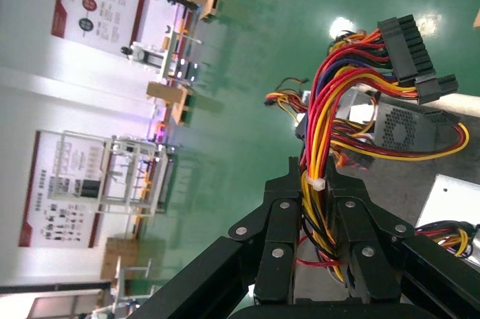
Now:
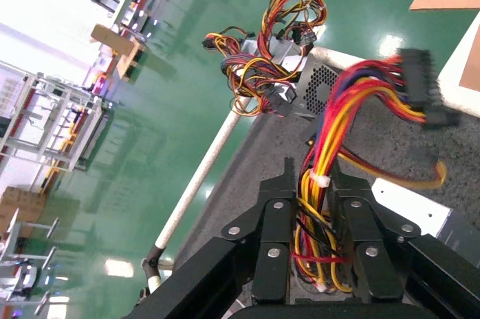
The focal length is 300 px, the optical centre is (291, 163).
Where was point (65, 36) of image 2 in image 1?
[126, 99]
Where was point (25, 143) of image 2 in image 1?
[114, 198]
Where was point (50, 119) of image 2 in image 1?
[128, 174]
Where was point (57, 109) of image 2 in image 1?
[132, 164]
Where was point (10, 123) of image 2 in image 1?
[100, 184]
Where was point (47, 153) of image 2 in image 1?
[132, 203]
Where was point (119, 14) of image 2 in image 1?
[165, 68]
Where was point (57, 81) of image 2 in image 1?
[127, 140]
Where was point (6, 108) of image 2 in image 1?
[94, 172]
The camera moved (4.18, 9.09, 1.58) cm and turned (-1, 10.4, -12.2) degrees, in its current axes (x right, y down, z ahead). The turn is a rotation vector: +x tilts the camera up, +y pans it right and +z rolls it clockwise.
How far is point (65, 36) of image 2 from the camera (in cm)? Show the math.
Match in image 1: (126, 99)
Lens distortion: small
Corrected for the turn = (126, 99) rotated by (1, -10.4, 12.2) degrees = (67, 41)
Shift in y = 41 - 36 = 5 px, too small to triangulate
Depth ~ 583.9 cm
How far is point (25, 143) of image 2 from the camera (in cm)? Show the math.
Match in image 1: (114, 198)
Lens distortion: small
Corrected for the turn = (114, 198) rotated by (1, -10.4, 12.2) degrees = (28, 147)
Shift in y = 147 - 143 = 4 px, too small to triangulate
Depth ~ 585.2 cm
